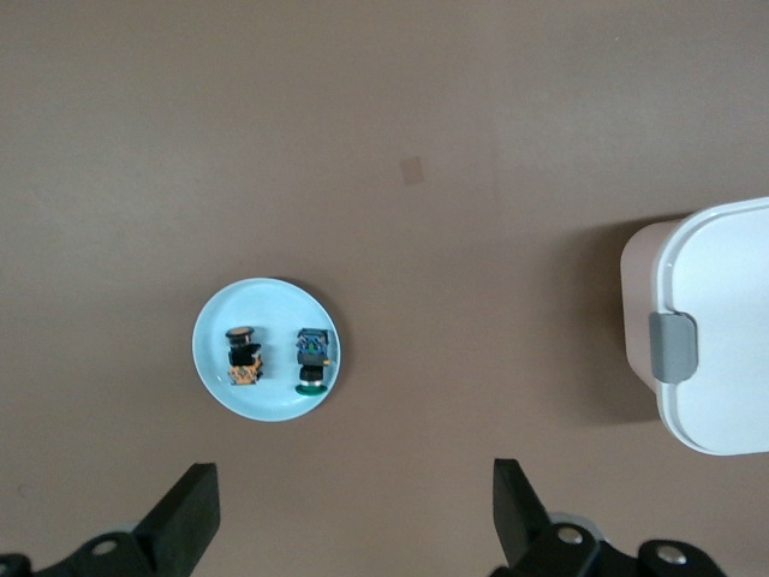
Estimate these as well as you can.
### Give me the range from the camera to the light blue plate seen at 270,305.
Approx. 58.0 centimeters

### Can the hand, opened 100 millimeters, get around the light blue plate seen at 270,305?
No

